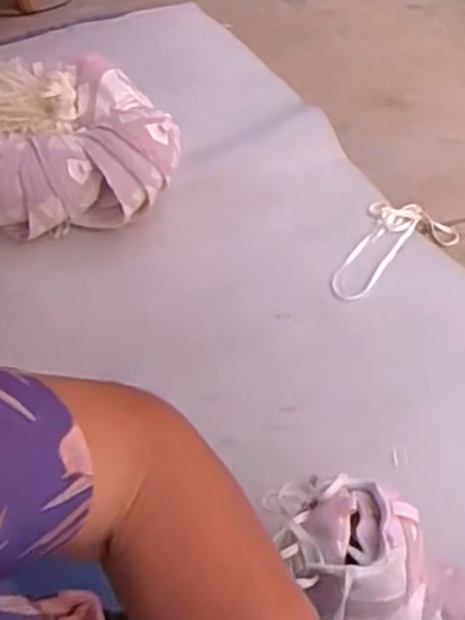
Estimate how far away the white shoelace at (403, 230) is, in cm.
126.3
